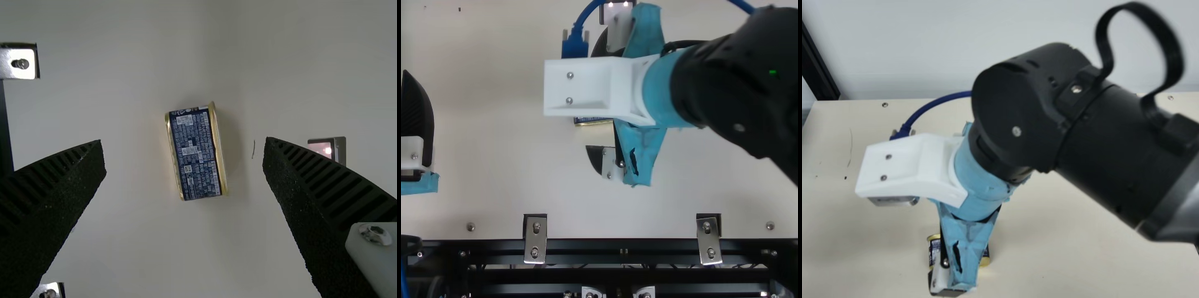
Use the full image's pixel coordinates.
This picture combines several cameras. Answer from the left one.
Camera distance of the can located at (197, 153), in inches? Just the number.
9.4
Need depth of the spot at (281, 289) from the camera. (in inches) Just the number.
12.4
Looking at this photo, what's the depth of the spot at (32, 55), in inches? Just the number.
10.4
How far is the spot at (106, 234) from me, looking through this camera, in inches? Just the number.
11.5
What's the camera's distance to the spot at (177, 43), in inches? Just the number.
11.0
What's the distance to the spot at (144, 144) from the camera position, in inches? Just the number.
11.2
